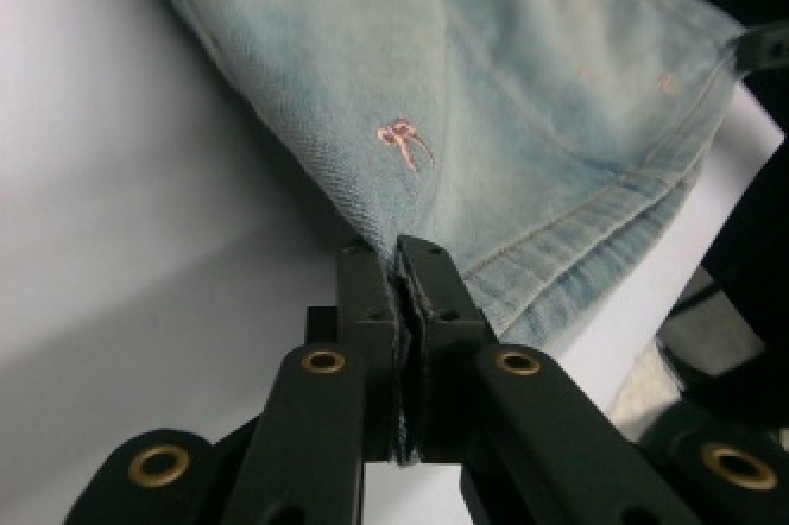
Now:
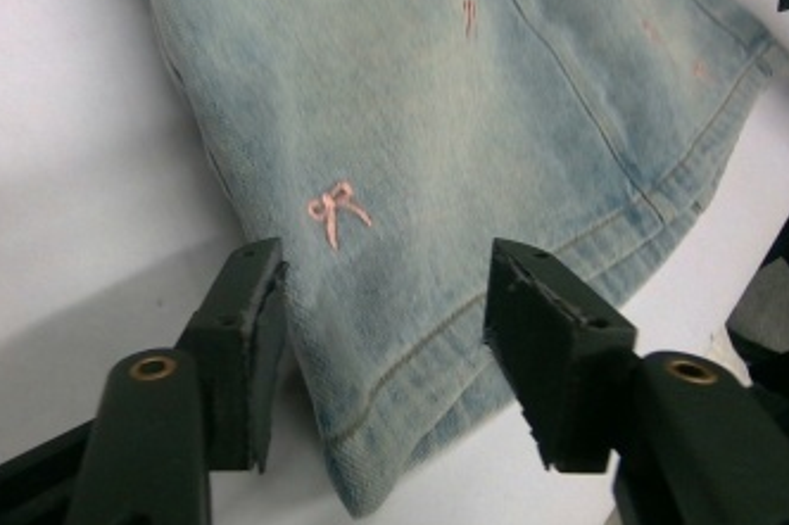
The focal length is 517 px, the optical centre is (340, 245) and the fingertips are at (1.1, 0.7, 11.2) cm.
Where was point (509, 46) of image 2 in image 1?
[468, 83]
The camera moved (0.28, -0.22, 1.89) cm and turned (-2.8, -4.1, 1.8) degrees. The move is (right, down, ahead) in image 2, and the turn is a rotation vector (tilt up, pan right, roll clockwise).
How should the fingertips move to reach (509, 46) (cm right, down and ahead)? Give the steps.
Same point in image 1: (468, 83)
Lens distortion: small
Without the rotation = (468, 83) rotated by (2.8, 4.1, -1.8) degrees = (505, 46)
Shift in x = 505 - 509 = -4 px, too small to triangulate
Depth by eye ≈ 23.1 cm
Right of the camera = (x - centre x) × depth / focal length = (509 - 340) × 23.1 / 517 = 7.6 cm
Down from the camera = (y - centre y) × depth / focal length = (46 - 245) × 23.1 / 517 = -8.9 cm
Offset = (right, down, depth) - fingertips = (7.6, -8.9, 23.1) - (1.1, 0.7, 11.2) = (6.5, -9.6, 11.9) cm
Between the fingers? no
